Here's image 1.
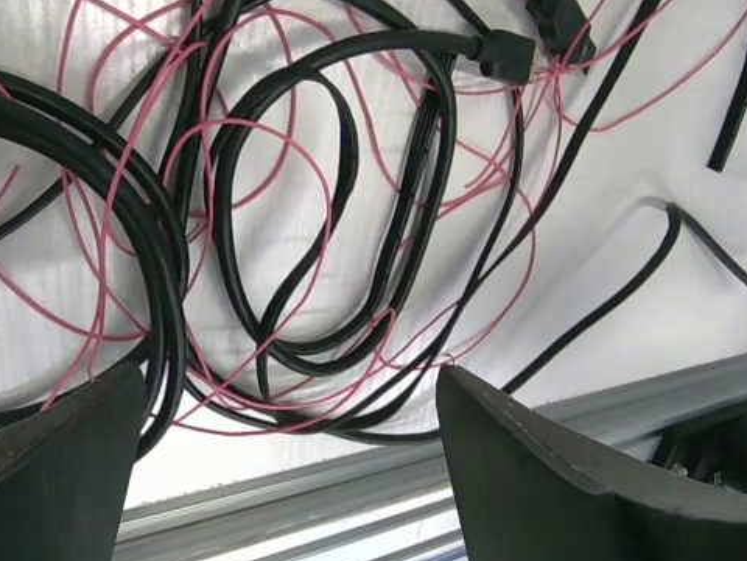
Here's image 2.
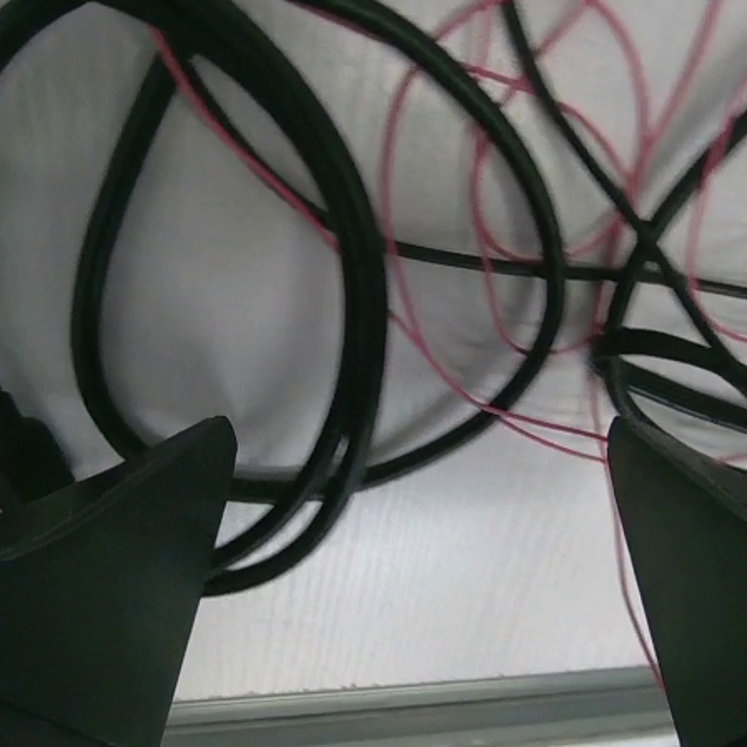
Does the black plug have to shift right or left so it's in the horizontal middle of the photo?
Right
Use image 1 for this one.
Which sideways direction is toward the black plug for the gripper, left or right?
Right
